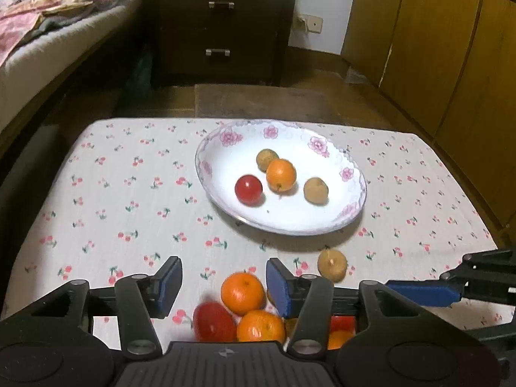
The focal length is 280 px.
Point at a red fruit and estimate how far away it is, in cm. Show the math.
Pixel: (213, 322)
Edges: (192, 321), (235, 321)
Span in pixels = 235 - 192 = 43 px
Physical span ≈ 2.9 cm
Depth = focal length × physical span / span in pixels = 280 × 2.9 / 43 = 18.9 cm
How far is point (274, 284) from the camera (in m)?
0.126
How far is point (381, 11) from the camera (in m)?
0.881
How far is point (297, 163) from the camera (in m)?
0.330
